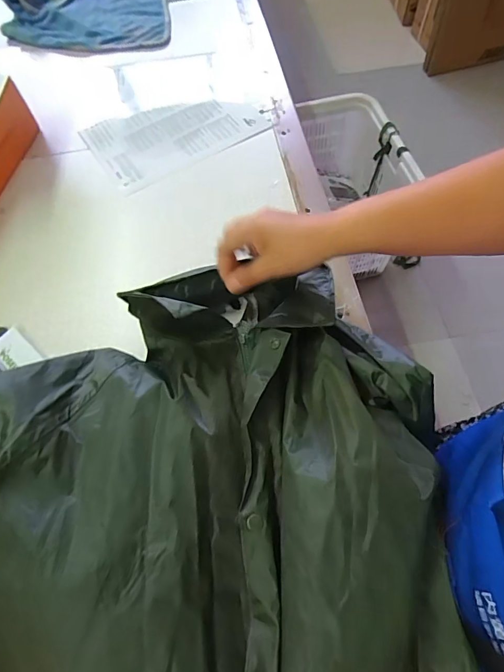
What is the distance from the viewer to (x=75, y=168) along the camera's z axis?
0.677 metres

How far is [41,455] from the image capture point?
0.353m

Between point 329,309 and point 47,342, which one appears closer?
point 329,309

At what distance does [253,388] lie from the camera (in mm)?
406

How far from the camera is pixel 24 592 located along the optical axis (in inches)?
12.01

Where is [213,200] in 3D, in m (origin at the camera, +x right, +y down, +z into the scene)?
(-0.061, -0.214, 0.637)

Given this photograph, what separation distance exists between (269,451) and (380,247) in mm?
220

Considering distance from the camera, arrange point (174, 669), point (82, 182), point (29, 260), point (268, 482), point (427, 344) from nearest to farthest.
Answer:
point (174, 669) → point (268, 482) → point (29, 260) → point (82, 182) → point (427, 344)

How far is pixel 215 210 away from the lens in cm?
63.6

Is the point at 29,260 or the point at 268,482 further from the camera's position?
the point at 29,260

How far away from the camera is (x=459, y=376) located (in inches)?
51.89

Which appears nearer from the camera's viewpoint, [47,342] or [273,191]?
[47,342]

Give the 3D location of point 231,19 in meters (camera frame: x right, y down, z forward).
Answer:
(-0.045, -0.719, 0.916)

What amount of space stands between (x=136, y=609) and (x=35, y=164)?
687mm

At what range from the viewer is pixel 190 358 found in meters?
0.442

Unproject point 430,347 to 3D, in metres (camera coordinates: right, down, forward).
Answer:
(0.620, 0.040, 1.385)

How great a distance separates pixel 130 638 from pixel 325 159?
5.543ft

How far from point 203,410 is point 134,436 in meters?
0.065

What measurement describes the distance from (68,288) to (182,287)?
0.211 meters

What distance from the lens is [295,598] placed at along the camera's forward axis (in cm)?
32.8

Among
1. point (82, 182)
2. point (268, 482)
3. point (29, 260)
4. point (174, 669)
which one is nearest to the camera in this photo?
point (174, 669)

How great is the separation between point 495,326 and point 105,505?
5.014 feet

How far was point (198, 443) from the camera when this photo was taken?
0.365 meters
